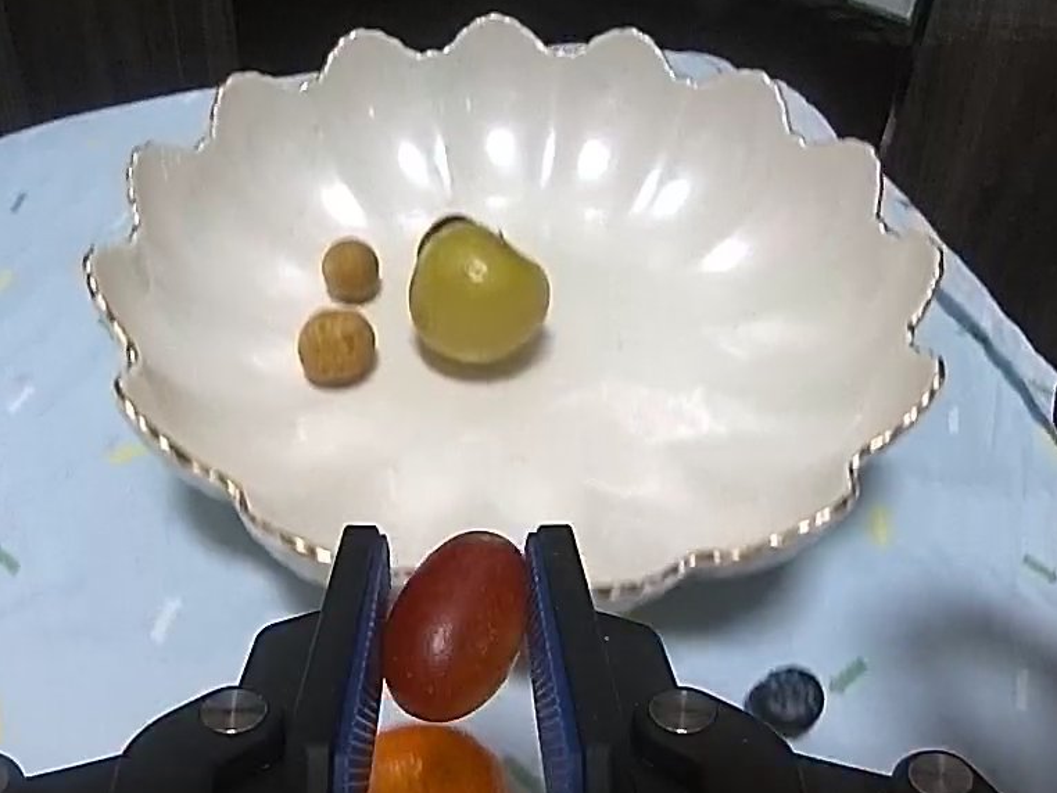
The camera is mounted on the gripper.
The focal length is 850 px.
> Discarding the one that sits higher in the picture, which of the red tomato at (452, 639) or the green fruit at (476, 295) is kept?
the red tomato
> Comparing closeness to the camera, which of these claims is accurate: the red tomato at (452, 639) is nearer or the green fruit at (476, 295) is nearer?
the red tomato is nearer
